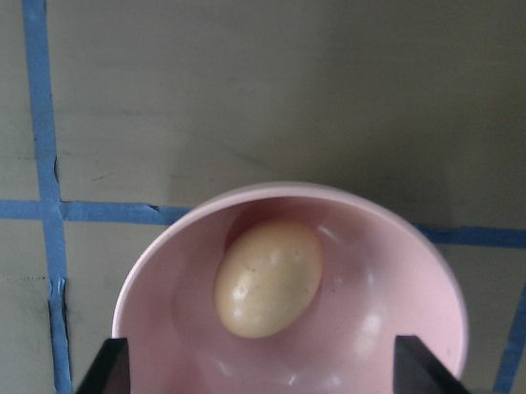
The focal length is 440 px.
**Question:** How far left or right, up or down, and forward or back must the fingertips move to reach the egg?
**Answer:** 0.5 cm right, then 1.7 cm up, then 2.5 cm forward

